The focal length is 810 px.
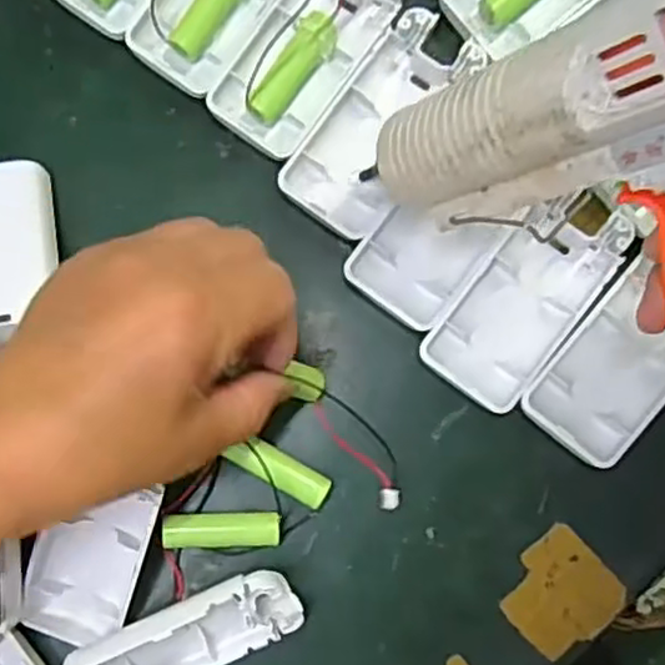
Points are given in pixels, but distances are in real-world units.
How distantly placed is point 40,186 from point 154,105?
6.3 cm

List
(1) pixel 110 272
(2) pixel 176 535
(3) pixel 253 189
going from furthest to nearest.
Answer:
(3) pixel 253 189 > (2) pixel 176 535 > (1) pixel 110 272

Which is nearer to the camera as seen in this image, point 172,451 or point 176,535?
point 172,451

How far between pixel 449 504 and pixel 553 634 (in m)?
0.068

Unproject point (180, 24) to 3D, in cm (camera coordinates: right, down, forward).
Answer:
(-6.7, -13.1, 36.2)

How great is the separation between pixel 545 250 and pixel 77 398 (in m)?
0.212

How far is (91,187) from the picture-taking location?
368 mm

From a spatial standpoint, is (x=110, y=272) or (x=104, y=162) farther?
(x=104, y=162)

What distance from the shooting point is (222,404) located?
27.8cm

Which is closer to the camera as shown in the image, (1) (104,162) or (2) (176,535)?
(2) (176,535)

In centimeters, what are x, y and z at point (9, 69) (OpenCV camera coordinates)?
(-14.8, -11.8, 37.2)

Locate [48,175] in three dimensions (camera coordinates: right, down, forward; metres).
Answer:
(-0.128, -0.069, 0.361)

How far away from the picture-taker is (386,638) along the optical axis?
34.2cm

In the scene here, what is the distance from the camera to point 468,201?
0.321m

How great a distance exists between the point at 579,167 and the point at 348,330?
0.117 m

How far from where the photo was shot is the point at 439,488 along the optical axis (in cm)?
34.7

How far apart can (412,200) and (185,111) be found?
0.116 metres

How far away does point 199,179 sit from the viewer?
36.7 centimetres

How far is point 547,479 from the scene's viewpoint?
348 millimetres

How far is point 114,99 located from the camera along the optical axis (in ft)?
1.222

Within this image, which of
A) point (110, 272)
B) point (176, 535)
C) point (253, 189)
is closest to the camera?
point (110, 272)

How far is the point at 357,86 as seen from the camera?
36.5 centimetres
